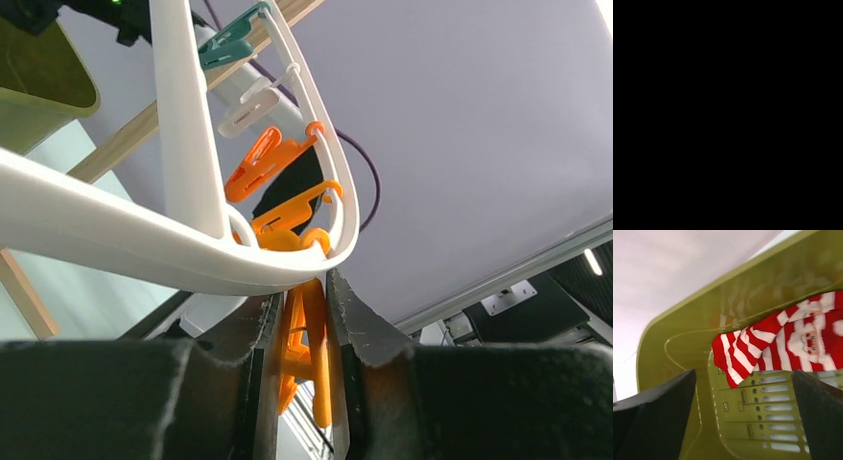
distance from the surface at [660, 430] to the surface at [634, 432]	0.021 metres
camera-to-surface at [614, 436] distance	0.067 metres
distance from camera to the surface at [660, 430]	0.096 metres
